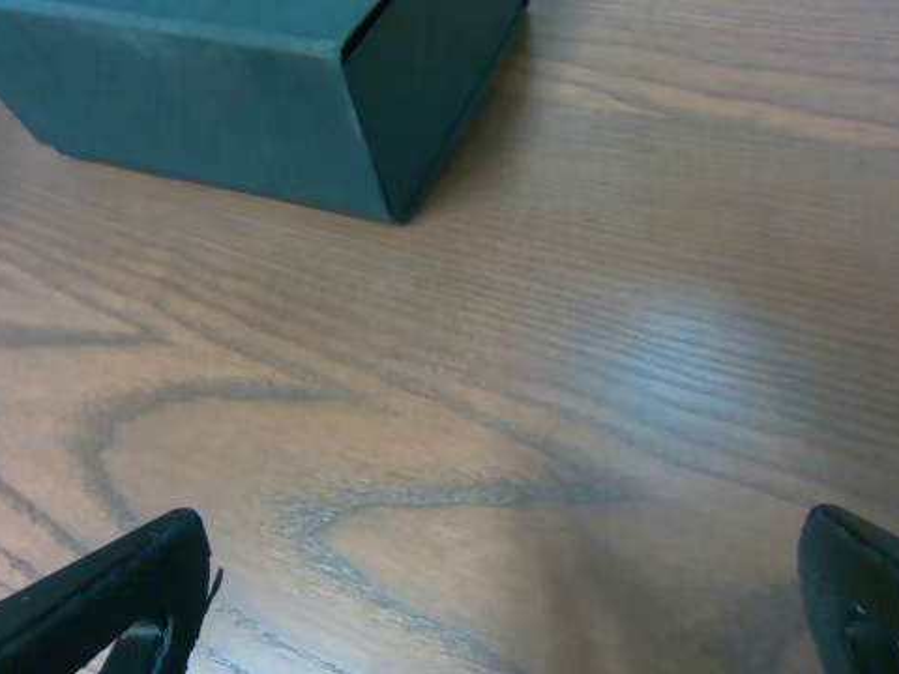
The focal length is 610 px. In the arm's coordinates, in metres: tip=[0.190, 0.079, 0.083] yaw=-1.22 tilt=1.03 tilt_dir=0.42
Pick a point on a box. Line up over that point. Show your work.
Box: at (285, 100)
Going straight down, the gripper lands at: (534, 641)
Offset right in the image ~ -0.079 m
Offset up in the image ~ 0.167 m
Image right, in the arm's axes = (cos(yaw), sin(yaw)) = (cos(-1.22), sin(-1.22)) = (0.344, -0.939)
Image up, in the arm's axes = (-sin(yaw), cos(yaw)) = (0.939, 0.344)
Move = offset right * image right + offset up * image up = -0.079 * (0.344, -0.939) + 0.167 * (0.939, 0.344) = (0.130, 0.132) m
Goal = tip + move = (0.190, 0.079) + (0.130, 0.132) = (0.320, 0.211) m
Length of the move = sqrt(0.130**2 + 0.132**2) = 0.185 m
Lined up before moving (within 0.02 m)? 0.185 >= 0.02, so no
